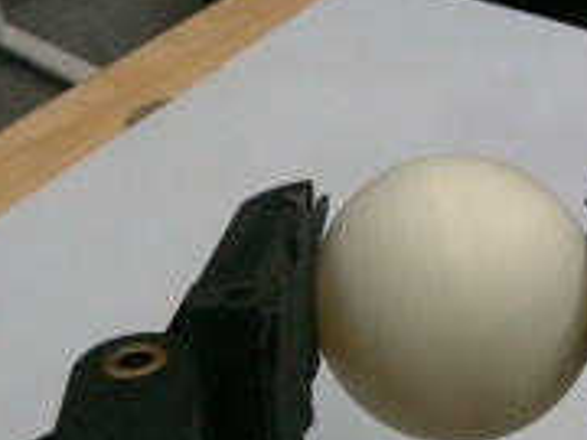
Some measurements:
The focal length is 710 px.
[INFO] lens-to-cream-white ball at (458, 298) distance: 8.6 centimeters
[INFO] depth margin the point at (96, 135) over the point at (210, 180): 7.8 centimeters
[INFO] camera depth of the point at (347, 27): 56.9 centimeters
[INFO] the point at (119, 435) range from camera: 6.4 centimeters
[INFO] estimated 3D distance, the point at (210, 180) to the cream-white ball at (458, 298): 36.6 centimeters
